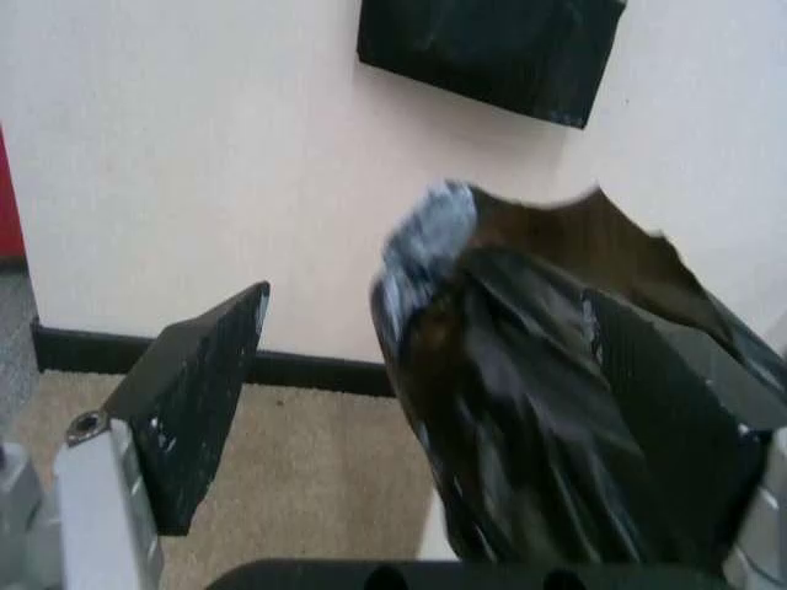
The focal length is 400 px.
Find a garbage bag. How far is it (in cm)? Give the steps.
Pixel: (523, 55)
Endpoints: (370, 63), (604, 63)
Apparent size = 604 - 370 = 234 px
Physical size ≈ 29.2 cm
Distance = focal length * physical size / apparent size = 400 * 29.2 / 234 = 49.9 cm
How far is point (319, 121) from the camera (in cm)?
50.9
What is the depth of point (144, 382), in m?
0.084
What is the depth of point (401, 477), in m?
0.615
